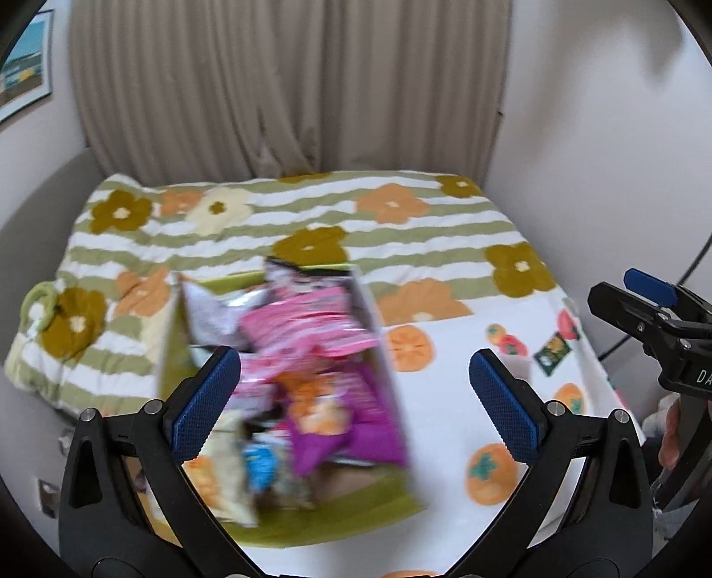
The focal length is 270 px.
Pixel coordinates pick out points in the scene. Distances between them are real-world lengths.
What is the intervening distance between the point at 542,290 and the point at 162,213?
1.506m

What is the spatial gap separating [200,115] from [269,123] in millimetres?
352

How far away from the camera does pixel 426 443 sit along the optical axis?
0.311m

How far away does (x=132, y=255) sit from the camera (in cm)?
73.7

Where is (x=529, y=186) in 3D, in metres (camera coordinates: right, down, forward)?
(0.794, -0.405, 1.011)

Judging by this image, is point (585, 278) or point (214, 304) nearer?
point (214, 304)

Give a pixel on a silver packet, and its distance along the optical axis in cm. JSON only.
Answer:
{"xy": [208, 311], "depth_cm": 27.5}

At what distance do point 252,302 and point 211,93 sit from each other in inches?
46.19

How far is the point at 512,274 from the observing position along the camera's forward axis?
0.828 meters

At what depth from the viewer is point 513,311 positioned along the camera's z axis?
489mm

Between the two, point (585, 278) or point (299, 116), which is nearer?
point (585, 278)

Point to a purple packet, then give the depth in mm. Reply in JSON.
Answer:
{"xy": [356, 427], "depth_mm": 201}

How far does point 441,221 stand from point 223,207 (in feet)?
2.851

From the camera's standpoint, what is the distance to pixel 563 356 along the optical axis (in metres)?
0.395

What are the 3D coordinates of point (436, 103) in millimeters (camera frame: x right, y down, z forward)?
(414, -869, 1136)

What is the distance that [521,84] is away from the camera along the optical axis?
2.794 ft

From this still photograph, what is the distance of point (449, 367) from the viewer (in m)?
0.403

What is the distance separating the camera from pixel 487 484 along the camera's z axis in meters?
0.256

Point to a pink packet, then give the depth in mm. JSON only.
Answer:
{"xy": [307, 327], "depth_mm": 216}

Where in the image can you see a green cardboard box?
[378, 500]

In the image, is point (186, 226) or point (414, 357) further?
point (186, 226)

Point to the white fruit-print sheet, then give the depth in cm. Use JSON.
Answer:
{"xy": [450, 427], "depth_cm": 32.7}
